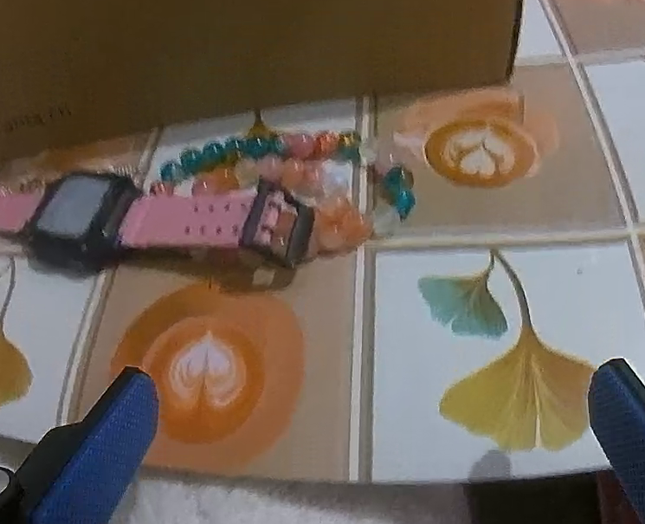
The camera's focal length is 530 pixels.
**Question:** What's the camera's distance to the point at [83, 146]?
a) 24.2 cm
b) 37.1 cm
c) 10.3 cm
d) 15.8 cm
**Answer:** a

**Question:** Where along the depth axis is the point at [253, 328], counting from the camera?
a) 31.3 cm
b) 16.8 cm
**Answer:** b

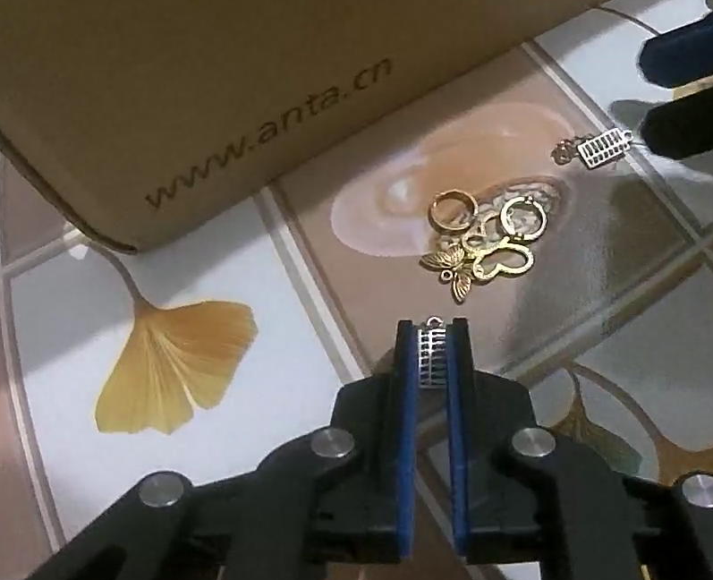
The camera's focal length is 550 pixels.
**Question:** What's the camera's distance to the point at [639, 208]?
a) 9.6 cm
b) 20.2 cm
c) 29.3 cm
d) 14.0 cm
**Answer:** d

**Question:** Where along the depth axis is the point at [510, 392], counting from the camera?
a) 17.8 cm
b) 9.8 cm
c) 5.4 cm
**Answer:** b

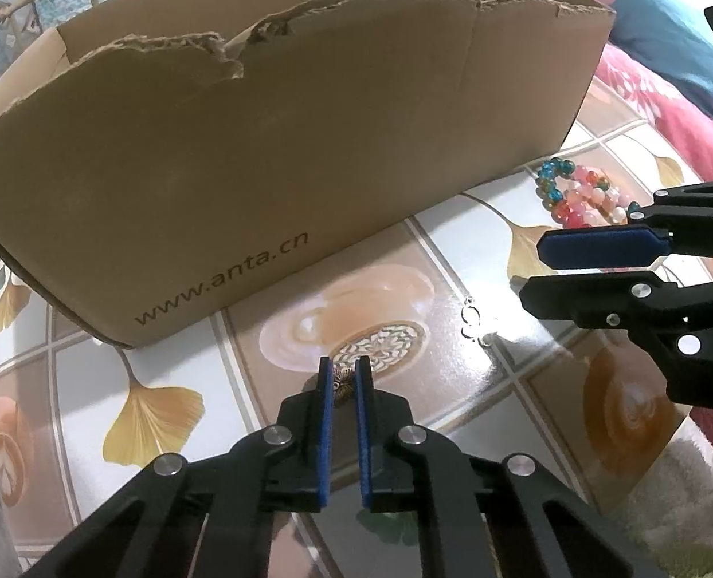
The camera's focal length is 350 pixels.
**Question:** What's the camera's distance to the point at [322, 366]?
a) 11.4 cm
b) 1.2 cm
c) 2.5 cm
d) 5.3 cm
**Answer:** a

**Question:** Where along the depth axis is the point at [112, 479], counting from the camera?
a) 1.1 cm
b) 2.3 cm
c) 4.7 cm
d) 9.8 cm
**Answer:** d

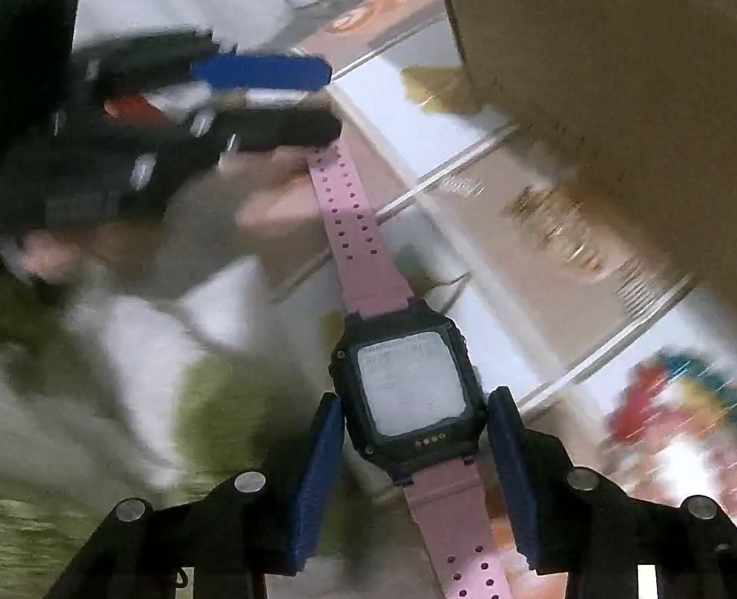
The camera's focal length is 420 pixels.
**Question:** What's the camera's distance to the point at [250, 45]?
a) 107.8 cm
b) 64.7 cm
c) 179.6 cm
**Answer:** a

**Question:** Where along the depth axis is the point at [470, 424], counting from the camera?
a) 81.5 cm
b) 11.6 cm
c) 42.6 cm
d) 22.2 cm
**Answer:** b

